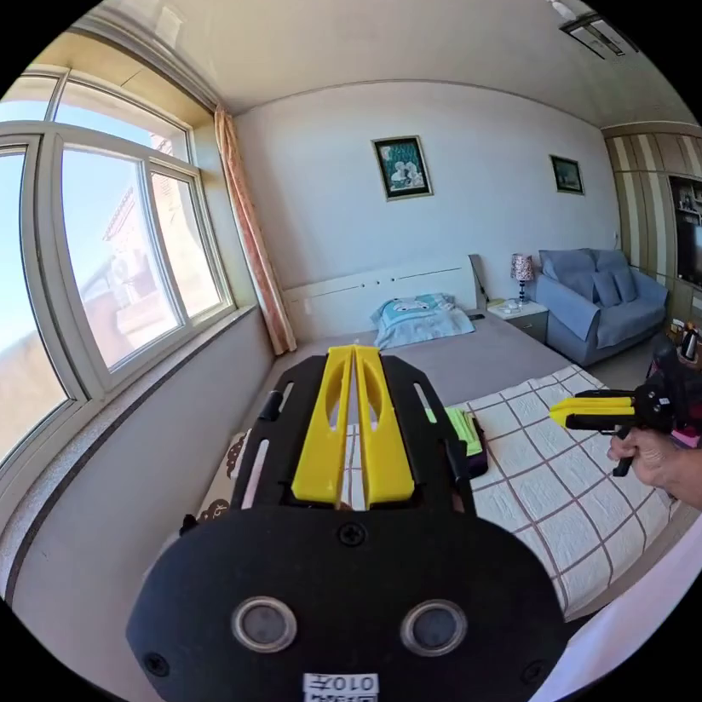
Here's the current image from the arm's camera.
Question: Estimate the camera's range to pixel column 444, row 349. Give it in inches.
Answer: 70.7 inches.

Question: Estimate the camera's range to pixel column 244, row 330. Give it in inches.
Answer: 68.6 inches.

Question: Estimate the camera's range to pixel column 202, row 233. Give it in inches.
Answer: 71.6 inches.

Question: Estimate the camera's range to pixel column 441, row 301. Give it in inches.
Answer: 87.8 inches.

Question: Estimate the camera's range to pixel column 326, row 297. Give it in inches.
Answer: 96.1 inches.

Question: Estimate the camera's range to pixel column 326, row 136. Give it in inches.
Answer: 68.0 inches.

